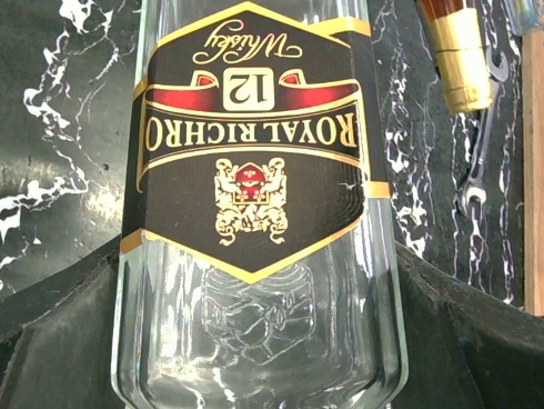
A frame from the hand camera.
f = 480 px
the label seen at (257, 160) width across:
58 millimeters
